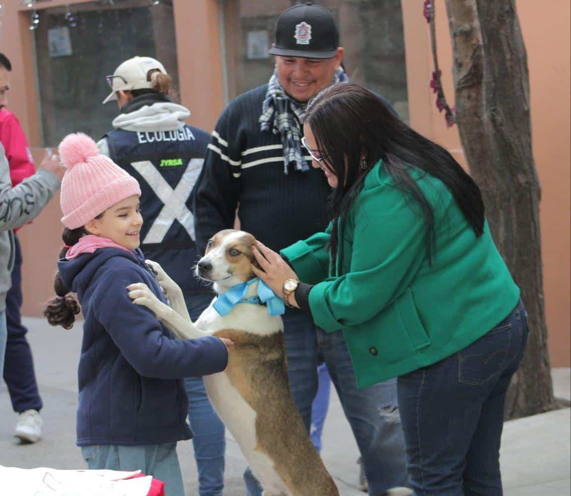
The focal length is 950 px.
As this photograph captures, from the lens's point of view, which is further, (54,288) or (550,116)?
(550,116)

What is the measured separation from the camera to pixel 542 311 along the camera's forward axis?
5.95m

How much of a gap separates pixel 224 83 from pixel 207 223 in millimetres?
4609

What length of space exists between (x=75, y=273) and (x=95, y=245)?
0.12 meters

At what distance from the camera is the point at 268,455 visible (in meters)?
3.40

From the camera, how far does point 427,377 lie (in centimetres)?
302

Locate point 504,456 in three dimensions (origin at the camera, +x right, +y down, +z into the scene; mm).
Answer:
(1232, 1172, 5324)

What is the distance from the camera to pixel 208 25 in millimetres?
8250

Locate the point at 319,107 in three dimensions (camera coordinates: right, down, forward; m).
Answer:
(0.11, -0.45, 3.04)

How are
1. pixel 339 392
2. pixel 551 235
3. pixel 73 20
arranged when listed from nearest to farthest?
pixel 339 392 < pixel 551 235 < pixel 73 20

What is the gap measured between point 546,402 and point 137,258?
3.77 meters

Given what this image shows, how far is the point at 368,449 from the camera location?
3895 millimetres

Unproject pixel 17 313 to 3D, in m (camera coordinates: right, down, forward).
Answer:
(-1.59, 0.39, 5.61)

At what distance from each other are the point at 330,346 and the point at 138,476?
1.68 metres

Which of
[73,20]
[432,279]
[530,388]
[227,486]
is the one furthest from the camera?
[73,20]

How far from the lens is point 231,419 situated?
3389 mm

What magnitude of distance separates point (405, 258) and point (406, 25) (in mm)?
4805

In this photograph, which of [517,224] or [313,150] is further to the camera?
[517,224]

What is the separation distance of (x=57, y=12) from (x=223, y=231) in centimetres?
652

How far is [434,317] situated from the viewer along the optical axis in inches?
117

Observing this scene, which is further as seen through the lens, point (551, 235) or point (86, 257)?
point (551, 235)

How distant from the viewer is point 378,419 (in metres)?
3.84

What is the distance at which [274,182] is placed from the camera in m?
3.98
